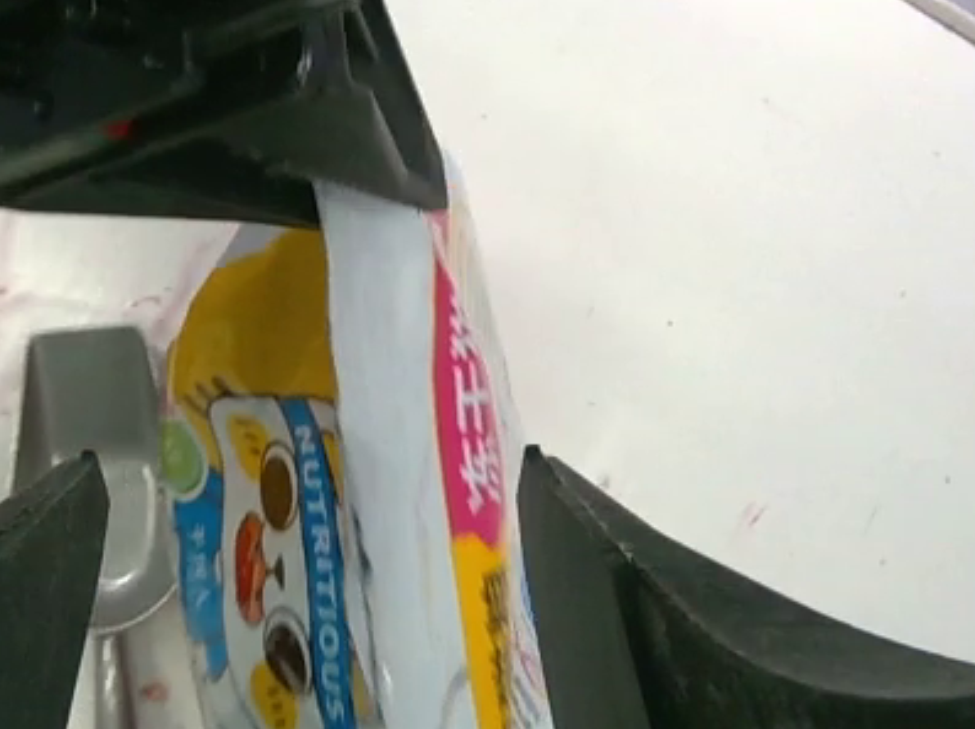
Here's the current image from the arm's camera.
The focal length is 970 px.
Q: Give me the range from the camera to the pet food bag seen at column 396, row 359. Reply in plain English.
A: Relative to the camera, the pet food bag seen at column 396, row 359 sits at a depth of 20.6cm.
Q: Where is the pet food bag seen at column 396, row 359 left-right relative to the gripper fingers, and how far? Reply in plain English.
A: The lateral offset of the pet food bag seen at column 396, row 359 from the gripper fingertips is 1.6cm to the right.
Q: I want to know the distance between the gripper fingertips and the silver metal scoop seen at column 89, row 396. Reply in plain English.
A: Measured from the fingertips, the silver metal scoop seen at column 89, row 396 is 32.5cm away.
